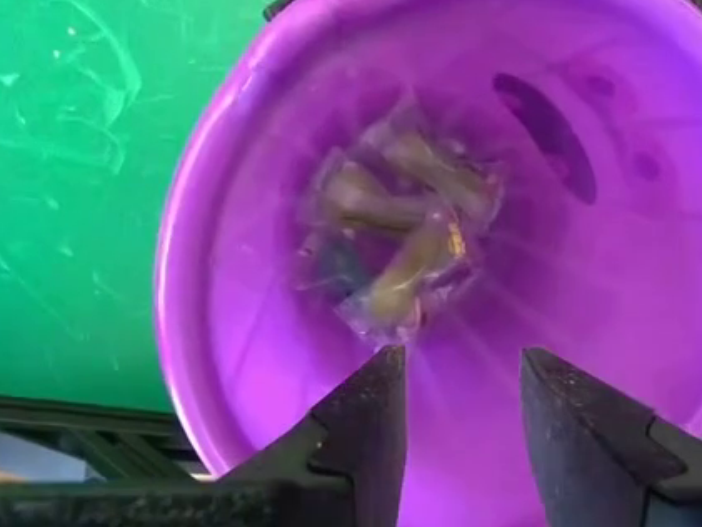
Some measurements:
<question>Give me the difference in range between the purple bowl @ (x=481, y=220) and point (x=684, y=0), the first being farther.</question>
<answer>13 cm</answer>
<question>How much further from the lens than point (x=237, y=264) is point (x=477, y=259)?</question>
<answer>10 cm</answer>
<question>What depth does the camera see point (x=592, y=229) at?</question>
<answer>20 cm</answer>
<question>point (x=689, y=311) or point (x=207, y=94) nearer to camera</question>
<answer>point (x=689, y=311)</answer>
